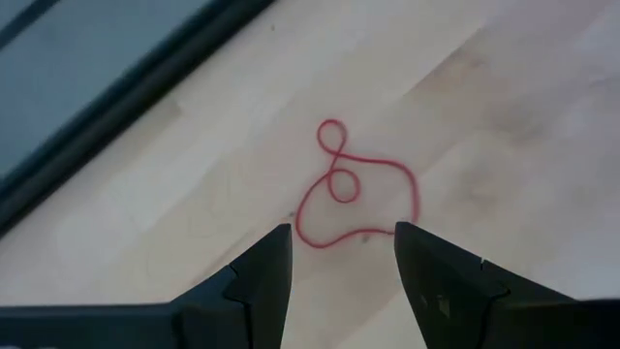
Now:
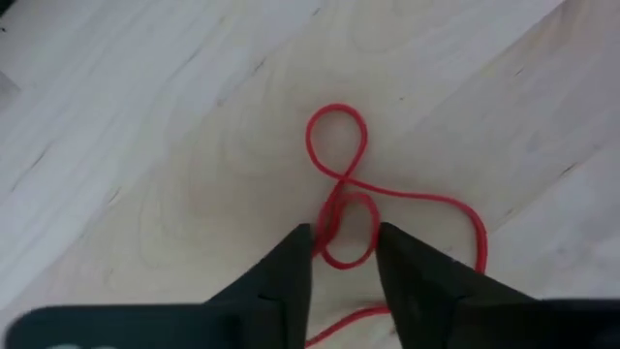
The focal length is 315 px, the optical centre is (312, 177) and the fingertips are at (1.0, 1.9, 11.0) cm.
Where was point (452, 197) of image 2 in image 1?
[394, 161]
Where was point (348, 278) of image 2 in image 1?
[345, 210]
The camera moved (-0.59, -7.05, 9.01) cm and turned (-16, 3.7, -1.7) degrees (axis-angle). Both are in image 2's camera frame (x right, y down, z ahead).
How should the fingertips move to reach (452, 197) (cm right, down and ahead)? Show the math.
In image 1: (394, 161)
Lens distortion: small
With the camera's turn undone = (394, 161) rotated by (16, -3.7, 1.7) degrees = (378, 72)
Parallax in y = 72 - 197 = -125 px
Pixels from centre = 72 - 177 = -105 px
Depth = (focal length * move down - pixels from centre * move ahead) / parallax = (315 * (-7.05) - (-105) * 9.01) / (-125) = (-2220.75 - (-946.05)) / (-125) = -1274.7 / (-125) = 10.2 cm
Right of the camera = (x - centre x) * depth / focal length = (452 - 312) * 10.2 / 315 = 4.5 cm
Down from the camera = (y - centre y) * depth / focal length = (197 - 177) * 10.2 / 315 = 0.6 cm
Offset = (right, down, depth) - fingertips = (4.5, 0.6, 10.2) - (1.0, 1.9, 11.0) = (3.5, -1.3, -0.8) cm
Is that point where the fingertips would close? maybe
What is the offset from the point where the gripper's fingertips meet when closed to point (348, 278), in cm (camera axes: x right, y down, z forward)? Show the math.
In image 1: (345, 210)
Lens distortion: small
With the camera's turn undone = (345, 210) rotated by (16, -3.7, 1.7) degrees = (325, 122)
Parallax in y = 122 - 278 = -156 px
Pixels from centre = 122 - 177 = -55 px
Depth = (focal length * move down - pixels from centre * move ahead) / parallax = (315 * (-7.05) - (-55) * 9.01) / (-156) = (-2220.75 - (-495.55)) / (-156) = -1725.2 / (-156) = 11.1 cm
Right of the camera = (x - centre x) * depth / focal length = (348 - 312) * 11.1 / 315 = 1.3 cm
Down from the camera = (y - centre y) * depth / focal length = (278 - 177) * 11.1 / 315 = 3.6 cm
Offset = (right, down, depth) - fingertips = (1.3, 3.6, 11.1) - (1.0, 1.9, 11.0) = (0.3, 1.7, 0.1) cm
Is that point where the fingertips would close? maybe
